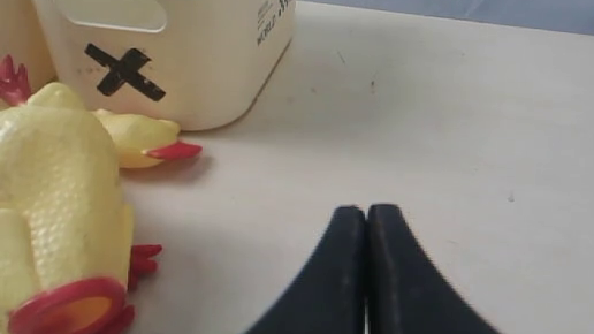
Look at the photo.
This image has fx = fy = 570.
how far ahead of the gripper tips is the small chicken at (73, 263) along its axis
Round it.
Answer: Depth-wise, along the approach, the small chicken at (73, 263) lies in front of the fingers by 12 cm.
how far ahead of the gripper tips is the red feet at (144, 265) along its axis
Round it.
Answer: Depth-wise, along the approach, the red feet at (144, 265) lies in front of the fingers by 18 cm.
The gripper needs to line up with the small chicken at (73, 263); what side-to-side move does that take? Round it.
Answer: The sideways correction needed to align the end effector with the small chicken at (73, 263) is 13 cm to the left.
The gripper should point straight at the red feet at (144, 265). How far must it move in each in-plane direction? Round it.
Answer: To point right at the red feet at (144, 265), I need to shift 13 cm to the left and 14 cm down.
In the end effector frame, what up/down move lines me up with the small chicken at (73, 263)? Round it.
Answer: In tool coordinates, the vertical delta from the gripper's pointing axis to the small chicken at (73, 263) is 9 cm down.
